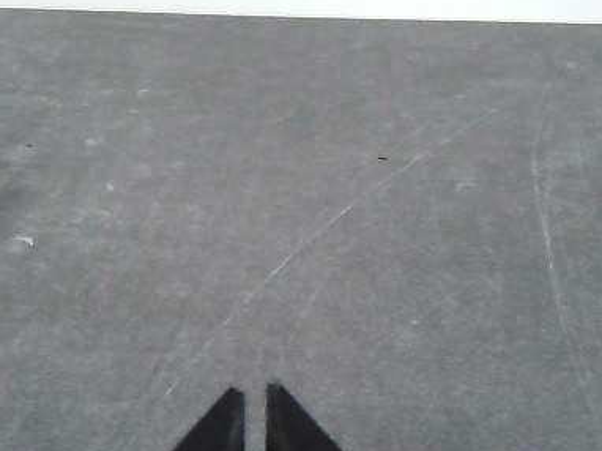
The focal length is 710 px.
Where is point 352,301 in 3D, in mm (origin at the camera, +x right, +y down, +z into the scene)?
(24, 36, 333)

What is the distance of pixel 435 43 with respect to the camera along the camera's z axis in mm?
652

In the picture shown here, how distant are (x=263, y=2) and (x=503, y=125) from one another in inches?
11.46

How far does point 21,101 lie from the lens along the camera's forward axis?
0.50 meters

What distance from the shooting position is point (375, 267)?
358 millimetres

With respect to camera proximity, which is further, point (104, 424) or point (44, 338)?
point (44, 338)

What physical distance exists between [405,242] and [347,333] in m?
0.08

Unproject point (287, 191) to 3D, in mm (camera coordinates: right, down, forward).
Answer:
(-8, -20, 415)

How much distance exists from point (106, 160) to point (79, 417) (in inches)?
8.19

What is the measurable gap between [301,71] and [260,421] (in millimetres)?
369

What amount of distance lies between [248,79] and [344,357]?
31.2 cm

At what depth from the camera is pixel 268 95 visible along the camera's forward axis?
0.53m

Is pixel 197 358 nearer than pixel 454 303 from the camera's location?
Yes

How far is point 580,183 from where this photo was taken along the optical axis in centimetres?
44.1

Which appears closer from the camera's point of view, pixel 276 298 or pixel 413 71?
pixel 276 298

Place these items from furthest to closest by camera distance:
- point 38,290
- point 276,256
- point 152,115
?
point 152,115 > point 276,256 > point 38,290

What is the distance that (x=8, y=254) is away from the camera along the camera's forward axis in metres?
0.35

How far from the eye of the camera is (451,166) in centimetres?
45.2

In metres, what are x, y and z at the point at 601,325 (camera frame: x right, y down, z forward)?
(0.134, 0.045, 0.330)

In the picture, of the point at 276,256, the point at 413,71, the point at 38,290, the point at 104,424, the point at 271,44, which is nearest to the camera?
the point at 104,424

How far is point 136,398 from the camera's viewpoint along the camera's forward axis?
275 mm

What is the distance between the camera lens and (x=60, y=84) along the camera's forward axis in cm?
53.0

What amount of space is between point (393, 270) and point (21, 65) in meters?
0.37
